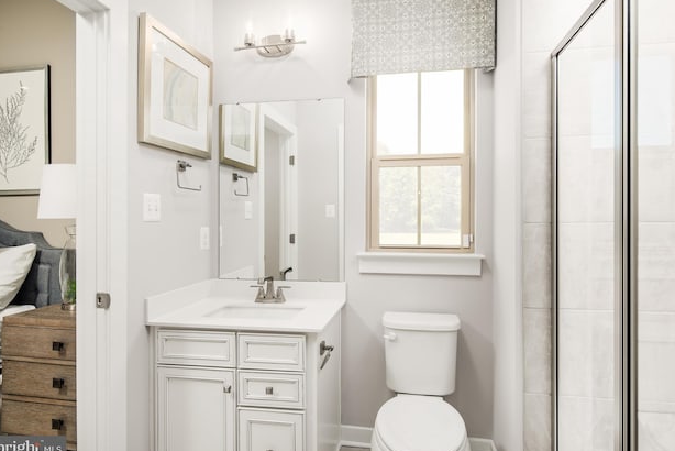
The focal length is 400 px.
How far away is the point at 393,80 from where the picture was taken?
2.20 metres

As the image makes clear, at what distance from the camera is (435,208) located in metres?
2.14

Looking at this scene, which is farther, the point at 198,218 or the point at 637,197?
the point at 198,218

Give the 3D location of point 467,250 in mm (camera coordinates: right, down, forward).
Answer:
(689, 131, 2113)

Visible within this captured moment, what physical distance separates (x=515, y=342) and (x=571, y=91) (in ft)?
3.20

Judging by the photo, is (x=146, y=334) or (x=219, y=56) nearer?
(x=146, y=334)

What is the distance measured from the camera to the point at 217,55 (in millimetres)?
2302

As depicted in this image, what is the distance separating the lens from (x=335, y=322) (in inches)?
80.4

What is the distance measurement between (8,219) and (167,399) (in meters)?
1.82

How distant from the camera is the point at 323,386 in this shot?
5.71 ft

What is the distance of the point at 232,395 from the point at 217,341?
0.73 ft

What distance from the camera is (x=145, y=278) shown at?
169 cm

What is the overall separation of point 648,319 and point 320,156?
1606 mm

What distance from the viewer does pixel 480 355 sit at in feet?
6.85

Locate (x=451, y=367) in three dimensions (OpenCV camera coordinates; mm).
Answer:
(557, 697, 1957)

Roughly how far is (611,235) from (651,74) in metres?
0.45

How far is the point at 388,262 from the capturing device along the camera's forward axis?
2.14m

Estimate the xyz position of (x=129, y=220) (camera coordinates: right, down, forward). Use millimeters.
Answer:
(-816, -19, 1580)

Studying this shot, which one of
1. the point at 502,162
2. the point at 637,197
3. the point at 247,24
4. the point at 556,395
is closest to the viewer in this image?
the point at 637,197

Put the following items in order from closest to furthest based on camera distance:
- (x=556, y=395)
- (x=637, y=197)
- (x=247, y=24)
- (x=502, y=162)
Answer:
1. (x=637, y=197)
2. (x=556, y=395)
3. (x=502, y=162)
4. (x=247, y=24)

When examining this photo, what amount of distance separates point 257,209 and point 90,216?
88 centimetres

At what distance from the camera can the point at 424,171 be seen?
2.16 metres

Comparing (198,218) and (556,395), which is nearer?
(556,395)
